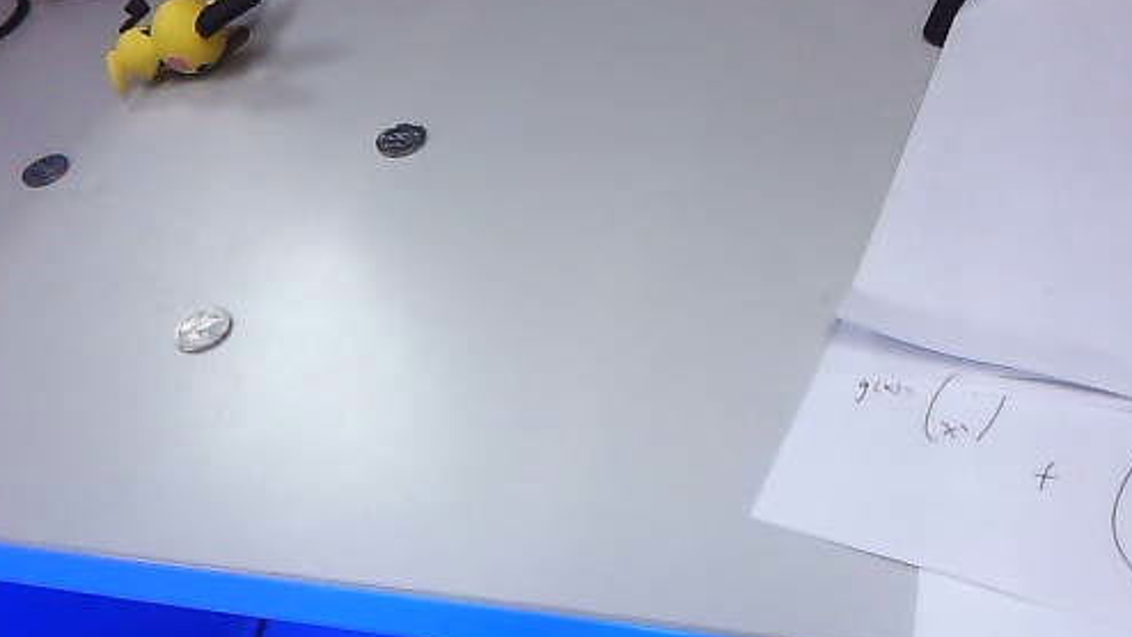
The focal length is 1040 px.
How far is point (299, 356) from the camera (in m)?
0.323
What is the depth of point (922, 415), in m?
0.263
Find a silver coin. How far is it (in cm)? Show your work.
Location: (205, 328)
Opposite edges: (177, 342), (231, 315)
Size in the image = sqrt((231 - 177)^2 + (342 - 315)^2) = 60 px
Physical size ≈ 1.9 cm
Distance = focal length * physical size / size in the image = 1040 * 1.9 / 60 = 32.9 cm
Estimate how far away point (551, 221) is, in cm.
34.1
